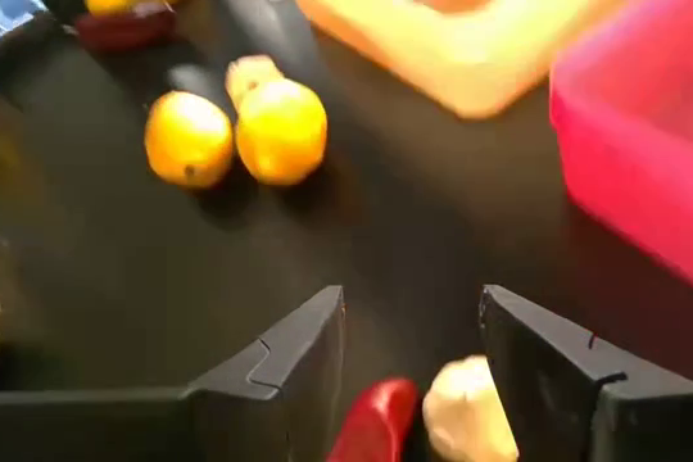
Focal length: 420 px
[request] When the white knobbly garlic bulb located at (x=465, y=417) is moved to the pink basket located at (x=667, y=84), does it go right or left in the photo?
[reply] right
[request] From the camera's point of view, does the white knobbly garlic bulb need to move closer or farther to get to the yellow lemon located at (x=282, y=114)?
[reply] farther
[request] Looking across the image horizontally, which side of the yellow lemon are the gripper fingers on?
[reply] right
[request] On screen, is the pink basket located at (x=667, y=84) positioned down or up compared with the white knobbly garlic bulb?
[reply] up
